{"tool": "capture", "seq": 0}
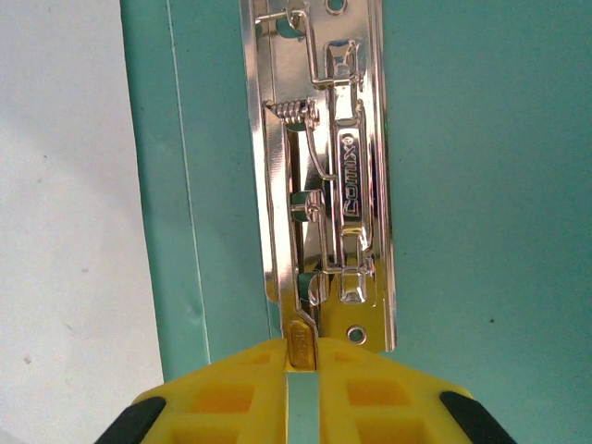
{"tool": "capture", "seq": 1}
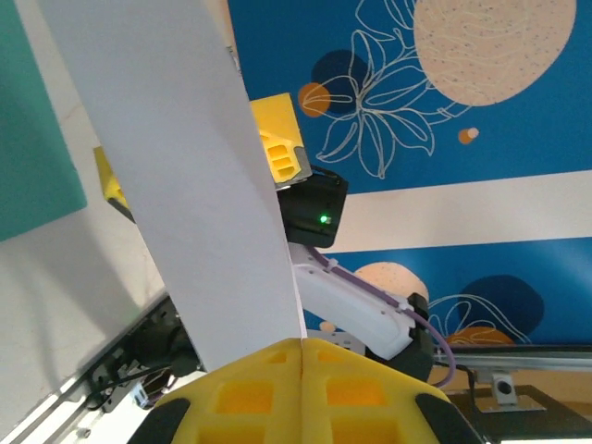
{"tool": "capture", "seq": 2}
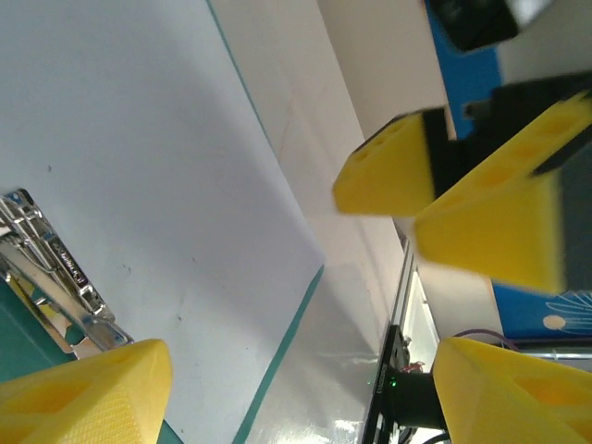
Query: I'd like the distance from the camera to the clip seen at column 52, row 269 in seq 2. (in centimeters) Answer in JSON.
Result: {"value_cm": 15.1}
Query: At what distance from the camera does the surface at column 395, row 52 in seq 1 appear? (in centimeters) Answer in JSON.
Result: {"value_cm": 62.4}
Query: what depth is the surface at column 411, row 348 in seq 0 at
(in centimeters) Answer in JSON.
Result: {"value_cm": 10.1}
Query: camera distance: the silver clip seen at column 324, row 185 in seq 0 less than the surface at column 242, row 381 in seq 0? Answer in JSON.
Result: {"value": false}
